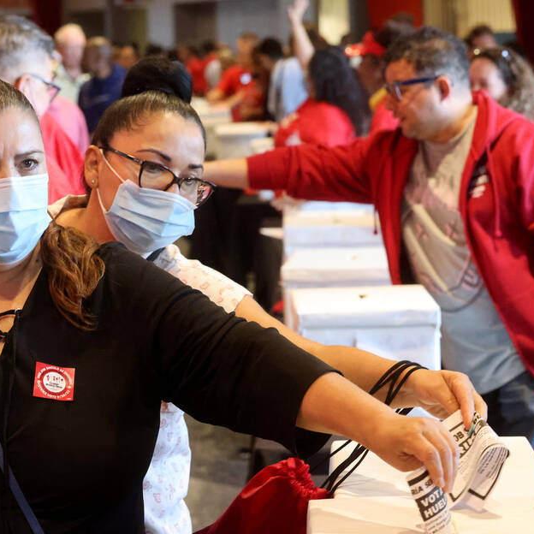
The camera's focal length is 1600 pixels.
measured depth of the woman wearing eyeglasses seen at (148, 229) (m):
2.75
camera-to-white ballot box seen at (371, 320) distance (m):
3.14
